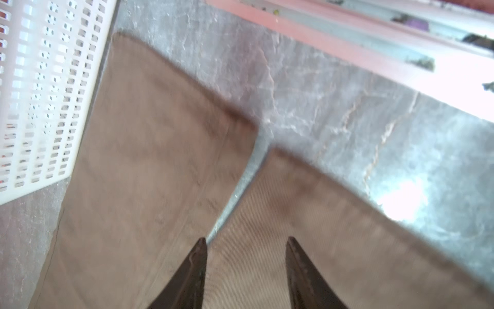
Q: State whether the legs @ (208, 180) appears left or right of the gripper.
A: Left, I think.
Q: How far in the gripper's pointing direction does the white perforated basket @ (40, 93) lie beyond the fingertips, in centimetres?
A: Something like 12.6 centimetres.
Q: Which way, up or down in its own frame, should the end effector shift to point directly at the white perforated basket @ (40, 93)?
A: Move the gripper up.
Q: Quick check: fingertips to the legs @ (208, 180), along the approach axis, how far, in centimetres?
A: Approx. 8.3 centimetres.
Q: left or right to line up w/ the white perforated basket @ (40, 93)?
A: Left!
